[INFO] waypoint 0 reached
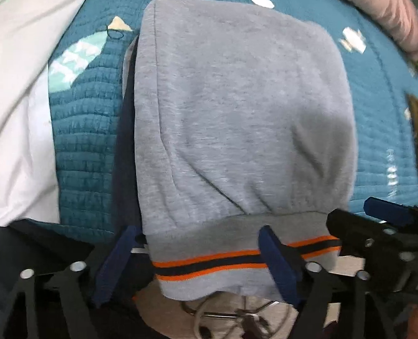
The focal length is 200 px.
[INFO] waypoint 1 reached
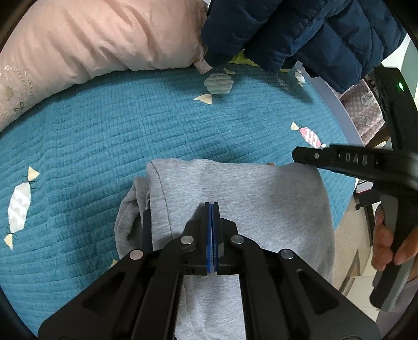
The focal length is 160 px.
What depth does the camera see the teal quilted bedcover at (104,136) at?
8.0 inches.
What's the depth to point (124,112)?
9.0 inches.
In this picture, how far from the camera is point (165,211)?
3.6 inches.
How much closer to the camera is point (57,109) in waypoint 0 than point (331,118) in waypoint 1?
14.0 inches.
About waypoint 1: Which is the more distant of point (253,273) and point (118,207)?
Point (118,207).
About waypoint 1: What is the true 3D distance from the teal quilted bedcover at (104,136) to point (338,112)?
32.5 inches.
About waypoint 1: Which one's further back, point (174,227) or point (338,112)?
Point (338,112).
